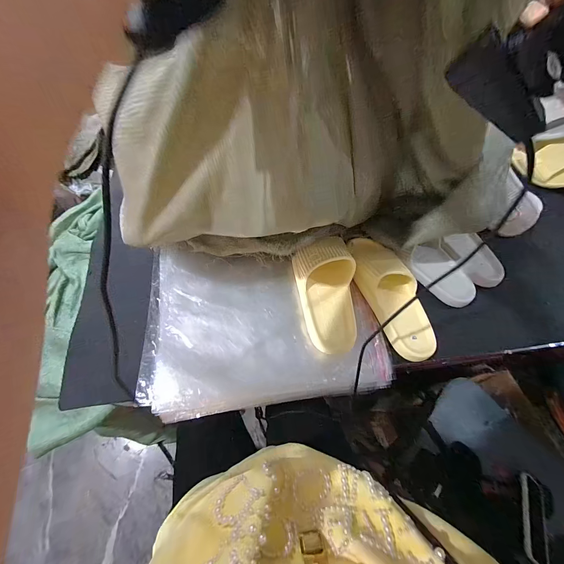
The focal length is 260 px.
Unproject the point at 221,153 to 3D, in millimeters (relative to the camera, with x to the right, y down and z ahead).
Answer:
(-64, -135, 280)

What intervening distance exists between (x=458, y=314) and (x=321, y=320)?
1.963 feet

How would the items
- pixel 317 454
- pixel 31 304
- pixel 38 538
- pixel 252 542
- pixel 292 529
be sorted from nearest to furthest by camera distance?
1. pixel 31 304
2. pixel 252 542
3. pixel 292 529
4. pixel 317 454
5. pixel 38 538

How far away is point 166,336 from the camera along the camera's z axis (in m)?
0.433

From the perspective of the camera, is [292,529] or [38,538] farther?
[38,538]

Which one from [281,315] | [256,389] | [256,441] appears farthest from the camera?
[256,441]

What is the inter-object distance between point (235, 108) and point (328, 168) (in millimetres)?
128

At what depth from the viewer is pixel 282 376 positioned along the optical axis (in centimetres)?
44.7

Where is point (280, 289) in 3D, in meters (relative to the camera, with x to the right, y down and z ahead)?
(-0.003, 0.015, 0.507)

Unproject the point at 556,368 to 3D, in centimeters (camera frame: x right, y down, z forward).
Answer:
(77.4, 24.4, 74.6)

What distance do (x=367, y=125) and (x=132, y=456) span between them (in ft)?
4.262

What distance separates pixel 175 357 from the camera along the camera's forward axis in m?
0.419

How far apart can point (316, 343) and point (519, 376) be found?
83.6 cm

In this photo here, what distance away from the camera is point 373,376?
17.89 inches

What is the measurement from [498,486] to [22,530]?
1.400 metres

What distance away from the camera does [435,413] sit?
0.734 metres

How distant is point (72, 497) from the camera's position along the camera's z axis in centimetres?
95.5

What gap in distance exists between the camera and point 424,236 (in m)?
0.477

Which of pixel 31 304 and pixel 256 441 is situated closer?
pixel 31 304

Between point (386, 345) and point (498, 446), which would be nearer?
point (386, 345)

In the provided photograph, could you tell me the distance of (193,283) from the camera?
49.5 cm

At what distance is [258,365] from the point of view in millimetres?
446

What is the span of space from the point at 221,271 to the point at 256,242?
0.098 m
